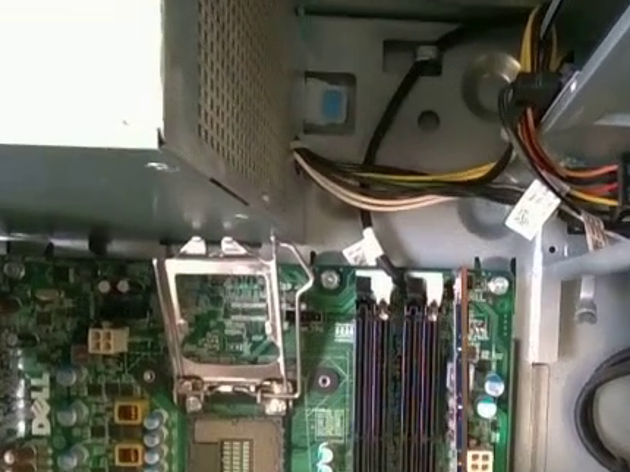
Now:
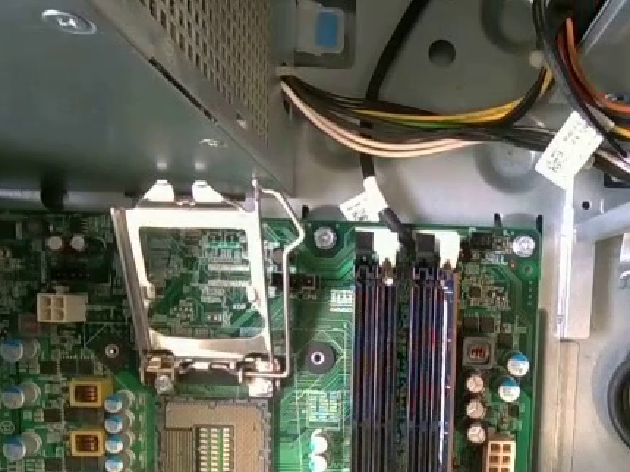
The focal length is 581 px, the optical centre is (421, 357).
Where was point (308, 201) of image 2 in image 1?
[315, 247]
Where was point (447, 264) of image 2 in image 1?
[433, 303]
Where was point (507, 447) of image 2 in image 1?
[486, 457]
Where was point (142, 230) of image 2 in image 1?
[178, 277]
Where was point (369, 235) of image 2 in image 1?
[368, 279]
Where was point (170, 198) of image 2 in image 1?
[202, 251]
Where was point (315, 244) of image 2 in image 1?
[322, 284]
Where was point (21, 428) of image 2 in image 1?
[71, 443]
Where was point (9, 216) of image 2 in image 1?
[63, 262]
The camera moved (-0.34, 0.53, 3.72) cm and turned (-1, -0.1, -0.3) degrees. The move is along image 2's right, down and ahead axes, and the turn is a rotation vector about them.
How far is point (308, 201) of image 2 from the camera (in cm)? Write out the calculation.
Match in image 1: (315, 247)
Lens distortion: small
Without the rotation = (315, 247) rotated by (1, 0.1, 0.3) degrees = (316, 236)
Shift in y = 236 − 201 = 35 px
Pixels from centre = 236 − 357 = -121 px
Depth = (focal length × move down − pixels from centre × move ahead) / shift = (581 × 0.53 − (-121) × 3.72) / 35 = (307.93 − (-450.12)) / 35 = 758.05 / 35 = 21.7 cm
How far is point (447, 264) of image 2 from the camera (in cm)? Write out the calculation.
Match in image 1: (433, 303)
Lens distortion: small
Without the rotation = (433, 303) rotated by (1, 0.1, 0.3) degrees = (434, 293)
Shift in y = 293 − 264 = 29 px
Pixels from centre = 293 − 357 = -64 px
Depth = (focal length × move down − pixels from centre × move ahead) / shift = (581 × 0.53 − (-64) × 3.72) / 29 = (307.93 − (-238.08)) / 29 = 546.01 / 29 = 18.8 cm
